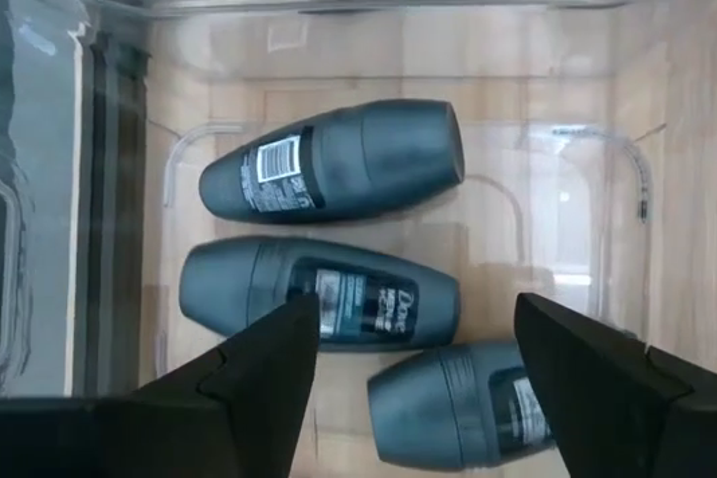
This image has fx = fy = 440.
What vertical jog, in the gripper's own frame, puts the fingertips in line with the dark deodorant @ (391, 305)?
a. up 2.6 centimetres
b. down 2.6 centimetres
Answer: b. down 2.6 centimetres
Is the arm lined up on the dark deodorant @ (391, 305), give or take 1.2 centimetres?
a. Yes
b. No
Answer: b. No
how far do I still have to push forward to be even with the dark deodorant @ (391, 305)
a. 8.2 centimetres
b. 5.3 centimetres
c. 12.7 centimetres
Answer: b. 5.3 centimetres
